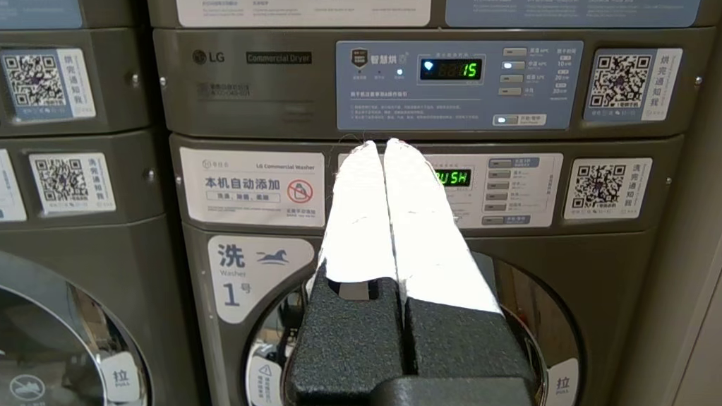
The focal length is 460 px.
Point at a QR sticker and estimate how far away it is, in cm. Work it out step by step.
Location: (622, 69)
Endpoints: (593, 80), (646, 81)
Span in pixels = √((646 − 593)² + (81 − 80)²) = 53 px
Actual span ≈ 6.5 cm
Depth = focal length × actual span / span in pixels = 460 × 6.5 / 53 = 56.4 cm
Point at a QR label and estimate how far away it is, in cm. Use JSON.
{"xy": [607, 184], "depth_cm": 59.4}
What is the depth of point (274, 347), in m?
0.700
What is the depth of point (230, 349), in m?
0.711
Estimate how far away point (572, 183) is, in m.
0.589
